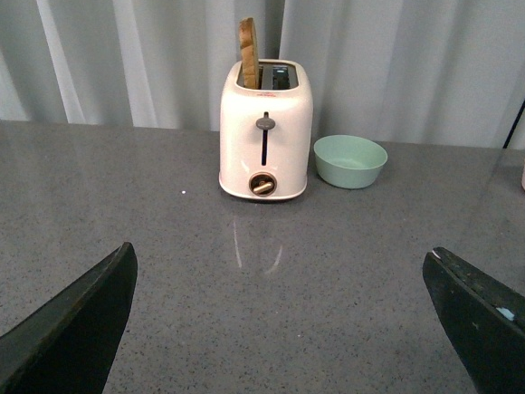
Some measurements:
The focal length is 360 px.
how far in front of the tool tip is the toaster at pixel [266, 130], along the approach
I need it in inches. Roughly is fine. Just the number. -> 14
